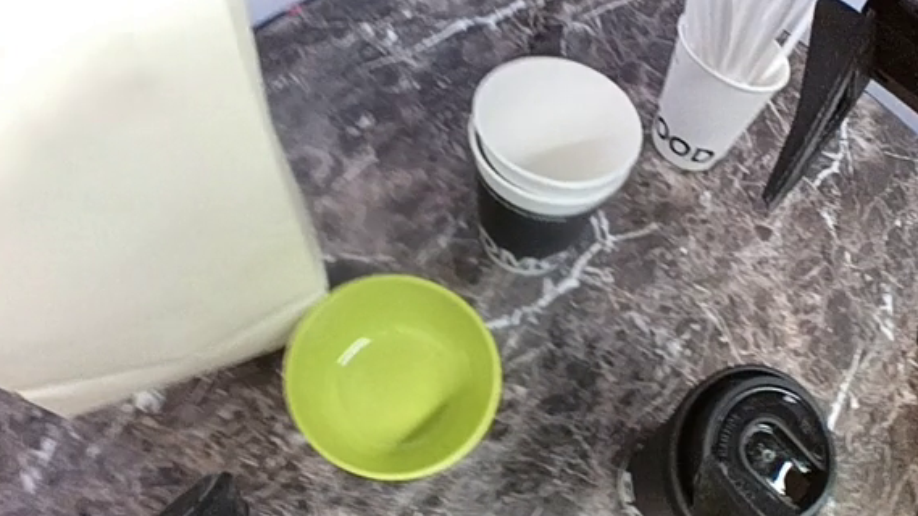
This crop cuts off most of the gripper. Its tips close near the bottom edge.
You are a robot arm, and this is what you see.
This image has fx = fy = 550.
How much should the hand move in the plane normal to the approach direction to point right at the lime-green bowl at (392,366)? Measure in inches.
1.6 left / 5.0 down
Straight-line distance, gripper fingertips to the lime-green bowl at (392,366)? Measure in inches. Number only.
9.2
